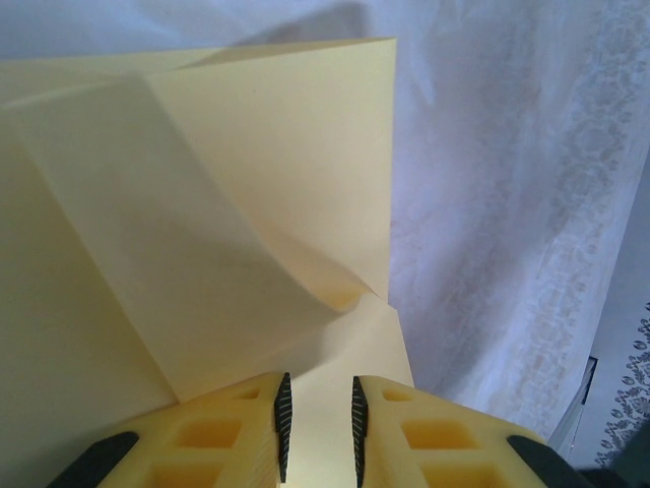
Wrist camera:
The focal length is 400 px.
A string stretched from the spot at x=118, y=430 to the spot at x=406, y=70 would measure 9.9 cm.
The segment joining the spot at x=527, y=45 and the spot at x=139, y=191 has a length of 15.0 cm.
From the lens, the spot at x=406, y=70 is about 10.0 cm away.
Between the spot at x=588, y=175 and the spot at x=99, y=342, the greater distance from the camera belongs to the spot at x=588, y=175.
